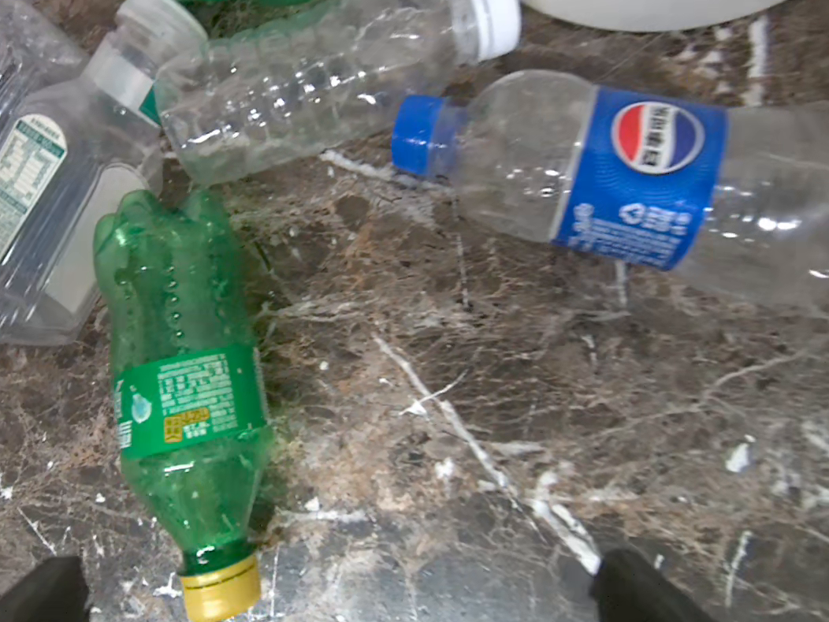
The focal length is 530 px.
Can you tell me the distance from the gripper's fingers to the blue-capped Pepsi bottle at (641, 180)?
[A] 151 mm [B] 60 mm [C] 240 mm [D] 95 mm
A
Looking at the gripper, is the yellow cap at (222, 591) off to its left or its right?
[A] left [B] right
A
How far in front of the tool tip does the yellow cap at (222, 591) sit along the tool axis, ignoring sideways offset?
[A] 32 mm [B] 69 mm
B
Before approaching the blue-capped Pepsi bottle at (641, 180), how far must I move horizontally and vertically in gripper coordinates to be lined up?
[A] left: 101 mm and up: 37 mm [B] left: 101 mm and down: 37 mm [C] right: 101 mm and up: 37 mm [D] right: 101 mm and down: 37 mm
C
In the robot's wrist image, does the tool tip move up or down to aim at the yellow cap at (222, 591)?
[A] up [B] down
B
